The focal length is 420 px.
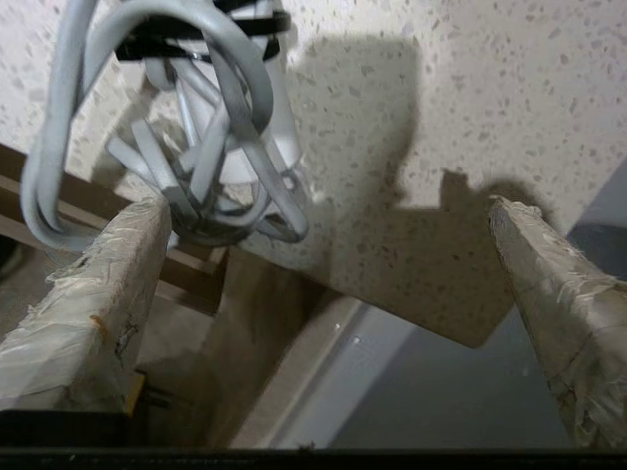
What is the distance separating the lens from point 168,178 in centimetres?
13.8

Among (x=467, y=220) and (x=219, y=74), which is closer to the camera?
(x=219, y=74)

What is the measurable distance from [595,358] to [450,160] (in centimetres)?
12.3

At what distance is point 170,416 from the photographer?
121.6 cm

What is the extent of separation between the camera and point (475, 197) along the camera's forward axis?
0.19 meters

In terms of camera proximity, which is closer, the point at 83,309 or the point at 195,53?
the point at 83,309

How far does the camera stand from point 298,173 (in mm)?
183

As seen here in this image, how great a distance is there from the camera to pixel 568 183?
0.19m

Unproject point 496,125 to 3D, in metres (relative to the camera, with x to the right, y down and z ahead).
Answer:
(0.077, -0.047, 0.181)

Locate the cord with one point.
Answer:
(203, 162)

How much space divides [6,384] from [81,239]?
89 mm

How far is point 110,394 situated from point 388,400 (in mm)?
458

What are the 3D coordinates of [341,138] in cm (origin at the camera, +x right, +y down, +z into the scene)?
(1.1, -4.1, 17.9)

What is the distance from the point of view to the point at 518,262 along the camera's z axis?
0.334ft

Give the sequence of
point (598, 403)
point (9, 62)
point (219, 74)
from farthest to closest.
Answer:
point (9, 62) > point (219, 74) > point (598, 403)

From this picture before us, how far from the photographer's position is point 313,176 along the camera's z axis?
0.602 feet

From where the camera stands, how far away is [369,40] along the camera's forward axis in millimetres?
167

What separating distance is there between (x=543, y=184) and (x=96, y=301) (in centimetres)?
18.3
